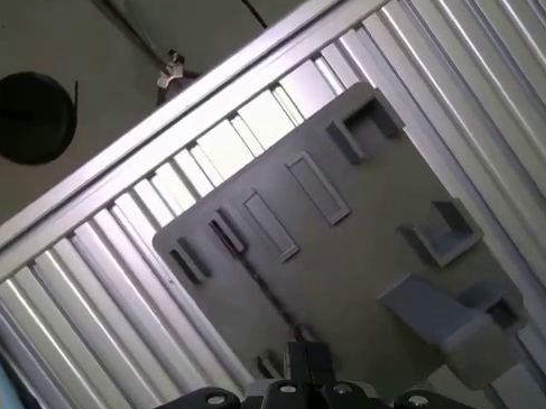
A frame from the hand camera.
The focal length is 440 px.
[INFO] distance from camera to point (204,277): 33.7 centimeters
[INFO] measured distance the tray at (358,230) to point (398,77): 12.2 centimeters
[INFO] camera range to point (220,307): 33.9 centimeters
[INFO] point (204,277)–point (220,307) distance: 2.7 centimeters
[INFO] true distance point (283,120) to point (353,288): 14.1 centimeters
